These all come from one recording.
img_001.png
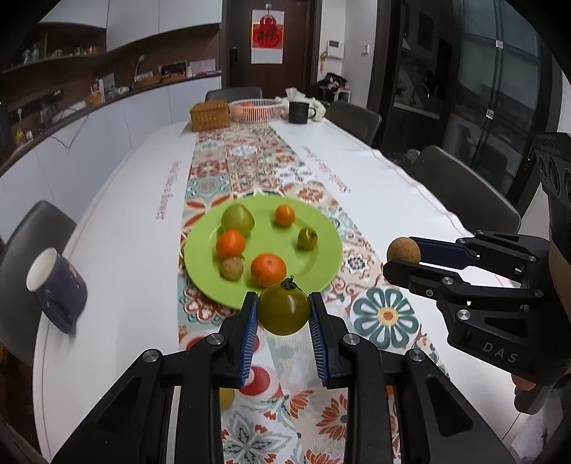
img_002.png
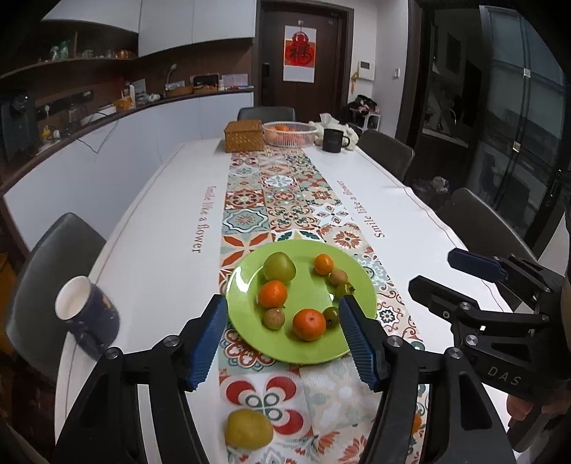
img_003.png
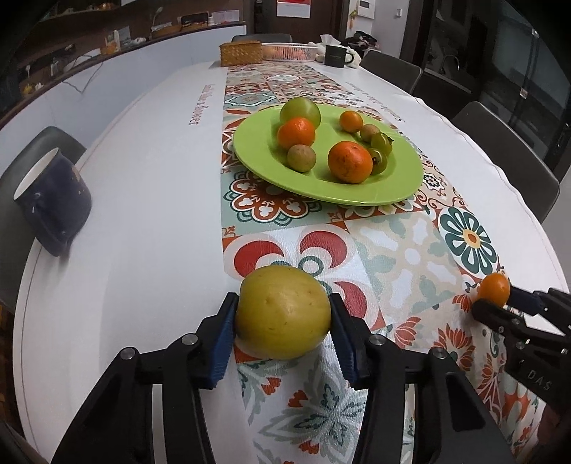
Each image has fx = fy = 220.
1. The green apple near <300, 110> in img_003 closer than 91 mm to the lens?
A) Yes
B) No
B)
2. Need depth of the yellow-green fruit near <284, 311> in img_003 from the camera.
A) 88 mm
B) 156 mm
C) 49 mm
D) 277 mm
A)
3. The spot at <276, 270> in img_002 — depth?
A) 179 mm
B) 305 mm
B)
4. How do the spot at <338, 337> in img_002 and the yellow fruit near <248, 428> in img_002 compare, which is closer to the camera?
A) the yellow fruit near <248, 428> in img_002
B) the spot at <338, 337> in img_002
A)
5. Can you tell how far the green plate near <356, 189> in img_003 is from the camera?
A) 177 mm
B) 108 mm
A)
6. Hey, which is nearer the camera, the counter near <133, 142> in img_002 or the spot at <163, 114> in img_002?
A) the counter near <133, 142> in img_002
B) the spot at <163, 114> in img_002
A)
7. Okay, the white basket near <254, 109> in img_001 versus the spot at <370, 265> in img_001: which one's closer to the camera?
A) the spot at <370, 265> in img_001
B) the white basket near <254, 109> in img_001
A)
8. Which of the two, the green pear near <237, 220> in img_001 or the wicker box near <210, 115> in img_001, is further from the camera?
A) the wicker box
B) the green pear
A)
